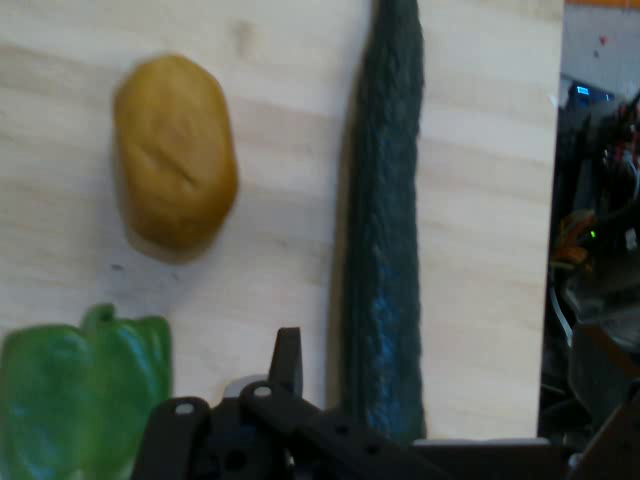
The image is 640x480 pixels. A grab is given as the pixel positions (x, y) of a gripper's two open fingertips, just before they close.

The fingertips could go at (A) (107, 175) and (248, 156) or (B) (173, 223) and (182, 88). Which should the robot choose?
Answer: A

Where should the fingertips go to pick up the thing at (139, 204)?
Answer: [[97, 169], [257, 156]]

